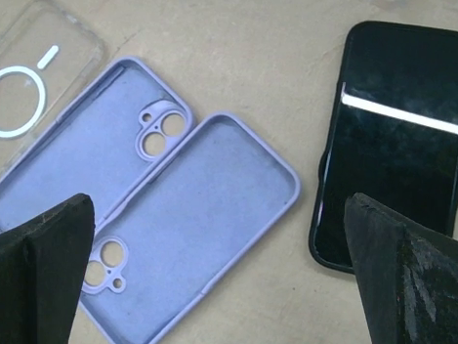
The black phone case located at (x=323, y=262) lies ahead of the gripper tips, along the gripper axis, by 0.9 in.
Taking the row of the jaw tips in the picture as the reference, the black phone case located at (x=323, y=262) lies below it.
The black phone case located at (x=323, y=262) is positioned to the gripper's right.
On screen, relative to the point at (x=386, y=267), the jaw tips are higher.
